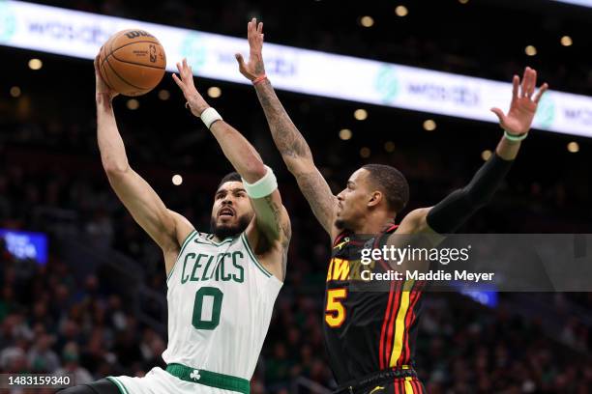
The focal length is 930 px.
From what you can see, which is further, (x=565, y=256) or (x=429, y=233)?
(x=565, y=256)

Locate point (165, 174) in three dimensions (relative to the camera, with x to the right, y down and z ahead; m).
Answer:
(-2.90, -0.51, 20.66)

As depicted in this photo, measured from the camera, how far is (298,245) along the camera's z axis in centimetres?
1945

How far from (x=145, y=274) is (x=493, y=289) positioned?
8206 millimetres

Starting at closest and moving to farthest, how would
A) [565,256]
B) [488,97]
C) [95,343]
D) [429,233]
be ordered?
1. [429,233]
2. [565,256]
3. [95,343]
4. [488,97]

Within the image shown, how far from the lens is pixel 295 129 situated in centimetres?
620

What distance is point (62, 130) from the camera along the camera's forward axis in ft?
68.1

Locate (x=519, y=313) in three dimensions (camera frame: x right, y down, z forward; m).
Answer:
(5.23, 2.72, 21.61)

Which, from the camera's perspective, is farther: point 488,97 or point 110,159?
point 488,97

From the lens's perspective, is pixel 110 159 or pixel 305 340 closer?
pixel 110 159

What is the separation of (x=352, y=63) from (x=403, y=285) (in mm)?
13287

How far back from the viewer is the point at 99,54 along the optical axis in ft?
20.6

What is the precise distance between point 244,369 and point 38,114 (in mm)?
19559

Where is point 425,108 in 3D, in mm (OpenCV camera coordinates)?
(2566, -1759, 18391)

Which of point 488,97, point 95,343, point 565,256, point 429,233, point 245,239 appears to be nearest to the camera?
point 429,233

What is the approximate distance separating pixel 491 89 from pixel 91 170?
8.59 meters

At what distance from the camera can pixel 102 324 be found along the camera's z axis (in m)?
13.2

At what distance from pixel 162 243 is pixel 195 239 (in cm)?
25

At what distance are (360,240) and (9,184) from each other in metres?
12.6

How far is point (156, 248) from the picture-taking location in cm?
1744

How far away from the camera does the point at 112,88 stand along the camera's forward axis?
624 centimetres

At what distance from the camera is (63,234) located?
651 inches

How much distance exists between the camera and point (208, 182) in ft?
70.0
